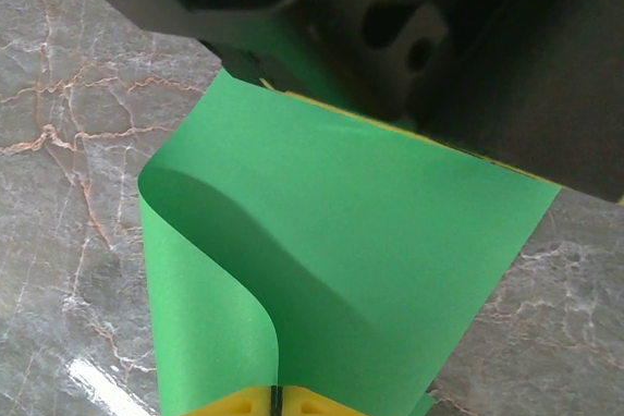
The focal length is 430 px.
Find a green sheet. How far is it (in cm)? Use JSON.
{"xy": [327, 249], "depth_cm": 11.2}
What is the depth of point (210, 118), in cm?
12.3
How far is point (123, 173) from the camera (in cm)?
12.7
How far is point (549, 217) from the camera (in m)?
0.104
